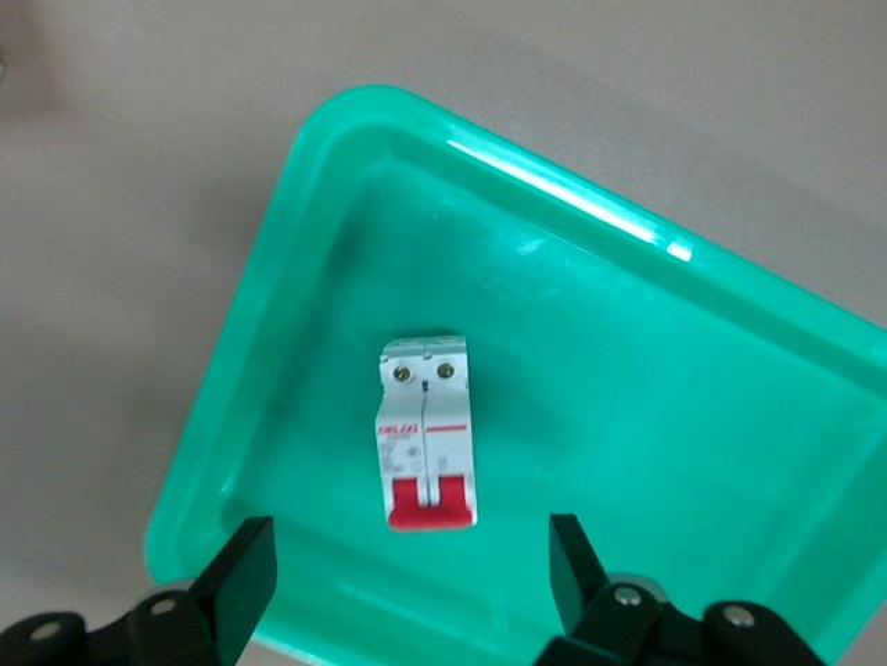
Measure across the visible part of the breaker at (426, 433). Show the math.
Actual size: about 3.5 cm
Edge pixels: (376, 437), (471, 431)
Size in the image = sqrt((471 - 376)^2 + (437 - 431)^2) = 95 px
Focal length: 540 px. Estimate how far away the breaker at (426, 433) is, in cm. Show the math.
Distance = focal length * actual size / size in the image = 540 * 3.5 / 95 = 19.9 cm
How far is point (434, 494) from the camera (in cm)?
20.0
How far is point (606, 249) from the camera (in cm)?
23.6
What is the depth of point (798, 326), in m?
0.224
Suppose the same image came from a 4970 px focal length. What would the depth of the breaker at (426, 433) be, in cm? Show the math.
Distance = focal length * actual size / size in the image = 4970 * 3.5 / 95 = 183.1 cm
